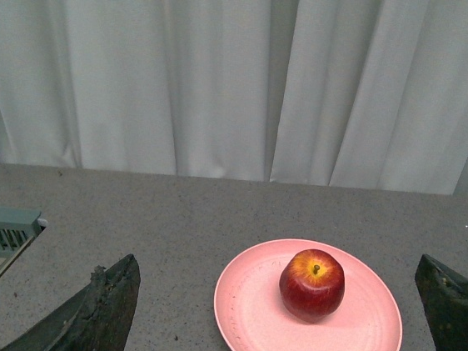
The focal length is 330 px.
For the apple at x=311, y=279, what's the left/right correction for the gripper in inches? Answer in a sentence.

The left-right offset of the apple at x=311, y=279 with respect to the end effector is 2.7 inches to the right.

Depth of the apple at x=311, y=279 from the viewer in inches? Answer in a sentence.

From the viewpoint of this photo, the apple at x=311, y=279 is 15.1 inches away.

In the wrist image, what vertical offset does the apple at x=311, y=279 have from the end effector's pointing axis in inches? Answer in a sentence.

In the gripper frame, the vertical correction needed to align with the apple at x=311, y=279 is 7.8 inches down.

